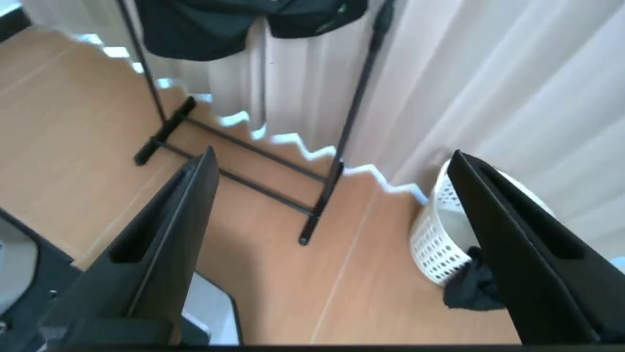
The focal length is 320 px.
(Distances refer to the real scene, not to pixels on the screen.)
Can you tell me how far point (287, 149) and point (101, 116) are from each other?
853mm

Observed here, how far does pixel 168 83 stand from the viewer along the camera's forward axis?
5.019 feet

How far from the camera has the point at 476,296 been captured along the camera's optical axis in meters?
0.92

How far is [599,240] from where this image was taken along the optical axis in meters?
1.08

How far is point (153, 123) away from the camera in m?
1.41

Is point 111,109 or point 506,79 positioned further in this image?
point 111,109

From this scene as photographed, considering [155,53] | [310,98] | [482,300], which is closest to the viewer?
[155,53]

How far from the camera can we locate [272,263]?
1.16m

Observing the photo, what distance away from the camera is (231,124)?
1471 millimetres

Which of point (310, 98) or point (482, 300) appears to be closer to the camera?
point (482, 300)

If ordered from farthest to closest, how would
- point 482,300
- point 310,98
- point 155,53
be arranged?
point 310,98 > point 482,300 > point 155,53

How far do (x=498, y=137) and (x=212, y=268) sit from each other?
104.1cm

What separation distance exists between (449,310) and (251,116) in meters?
1.11

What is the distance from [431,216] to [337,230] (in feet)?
1.27

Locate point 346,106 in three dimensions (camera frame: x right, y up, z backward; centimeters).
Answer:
(12.7, 26.5, -120.6)

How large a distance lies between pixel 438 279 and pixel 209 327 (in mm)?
807

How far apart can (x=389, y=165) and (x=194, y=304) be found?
2.903 ft

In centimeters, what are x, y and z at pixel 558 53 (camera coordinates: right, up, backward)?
(54.2, 27.0, -68.6)

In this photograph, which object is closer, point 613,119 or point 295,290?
point 613,119

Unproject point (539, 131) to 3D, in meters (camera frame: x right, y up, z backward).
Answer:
(0.636, 0.124, -0.876)

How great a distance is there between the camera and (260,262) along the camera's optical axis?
1.16 metres

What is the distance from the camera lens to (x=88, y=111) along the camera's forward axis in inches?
54.84

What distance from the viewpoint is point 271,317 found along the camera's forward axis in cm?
106.6
